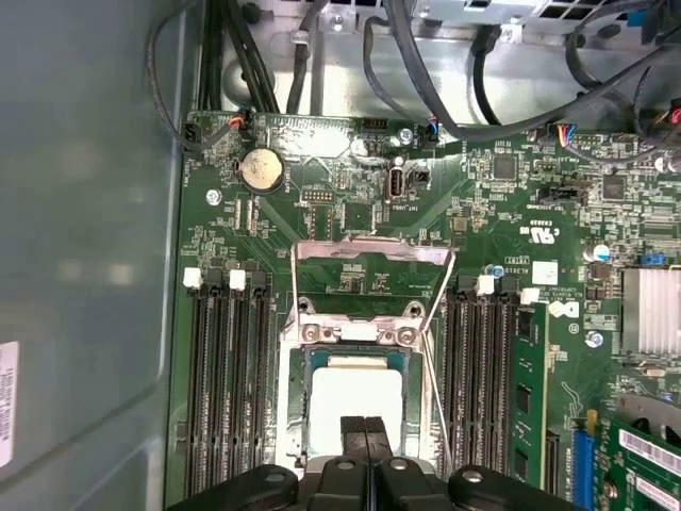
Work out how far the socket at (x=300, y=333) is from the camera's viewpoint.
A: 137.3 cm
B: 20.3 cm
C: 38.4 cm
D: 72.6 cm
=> B
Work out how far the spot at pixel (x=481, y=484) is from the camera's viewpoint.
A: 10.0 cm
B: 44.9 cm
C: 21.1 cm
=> A
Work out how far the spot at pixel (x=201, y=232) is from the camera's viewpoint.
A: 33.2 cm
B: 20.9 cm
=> B
